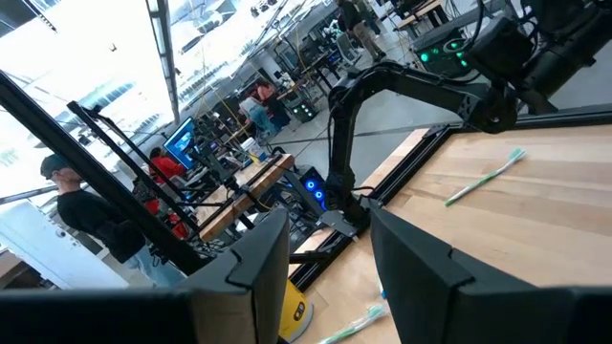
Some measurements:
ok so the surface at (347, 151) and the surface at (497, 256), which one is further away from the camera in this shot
The surface at (347, 151)
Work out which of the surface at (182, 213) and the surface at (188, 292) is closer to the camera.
The surface at (188, 292)
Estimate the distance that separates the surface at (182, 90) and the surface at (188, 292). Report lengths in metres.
5.53 metres
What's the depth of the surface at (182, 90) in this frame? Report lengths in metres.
5.03 metres
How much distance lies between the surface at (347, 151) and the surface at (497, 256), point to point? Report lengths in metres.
0.33 metres
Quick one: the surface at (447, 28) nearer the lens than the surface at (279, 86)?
Yes
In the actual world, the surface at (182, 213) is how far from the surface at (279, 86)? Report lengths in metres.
4.15 metres
